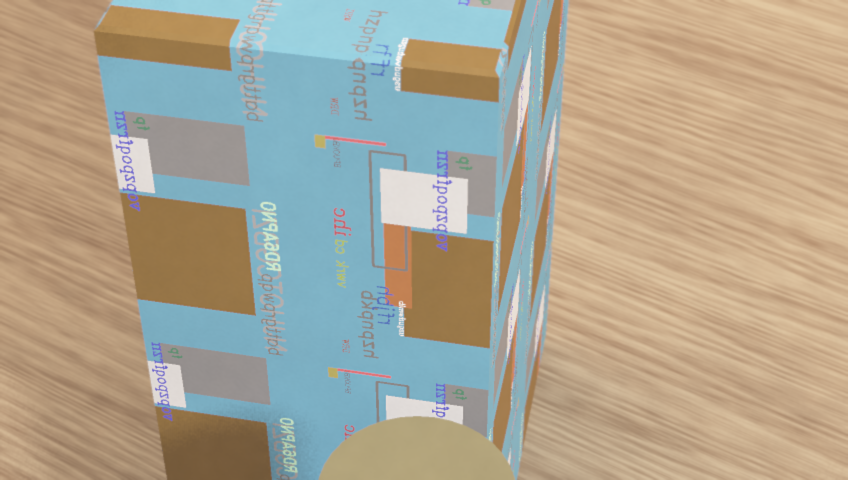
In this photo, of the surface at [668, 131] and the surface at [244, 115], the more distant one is the surface at [668, 131].
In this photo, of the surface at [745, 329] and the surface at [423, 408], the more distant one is the surface at [745, 329].
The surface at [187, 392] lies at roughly 32.0 cm from the camera.
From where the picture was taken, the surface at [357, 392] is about 31.0 cm away.
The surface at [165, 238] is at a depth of 29.3 cm.
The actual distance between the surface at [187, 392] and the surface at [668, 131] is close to 23.4 cm.
